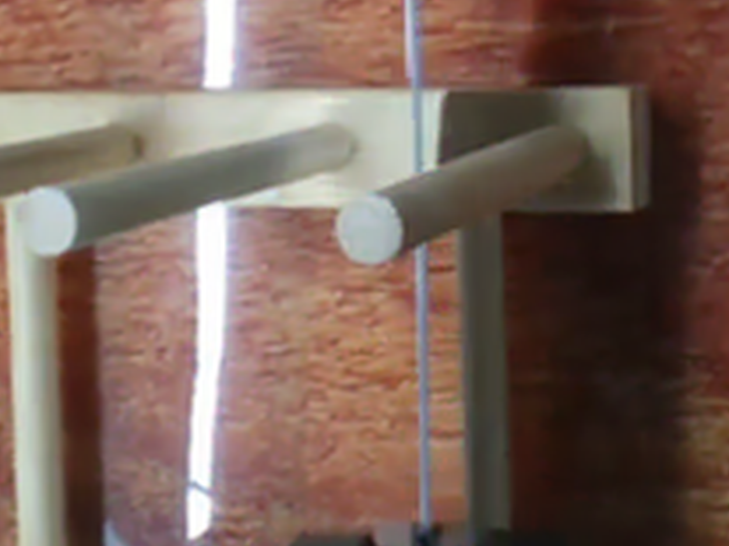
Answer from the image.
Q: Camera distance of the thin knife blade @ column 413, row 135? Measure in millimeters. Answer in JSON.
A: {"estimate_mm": 280}
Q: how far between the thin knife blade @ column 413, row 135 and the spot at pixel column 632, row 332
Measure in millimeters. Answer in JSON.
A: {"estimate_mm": 54}
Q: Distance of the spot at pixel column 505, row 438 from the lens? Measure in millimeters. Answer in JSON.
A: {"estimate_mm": 293}
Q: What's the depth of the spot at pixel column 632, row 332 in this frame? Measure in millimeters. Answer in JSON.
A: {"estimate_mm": 288}
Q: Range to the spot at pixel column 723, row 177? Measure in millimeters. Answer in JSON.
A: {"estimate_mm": 277}
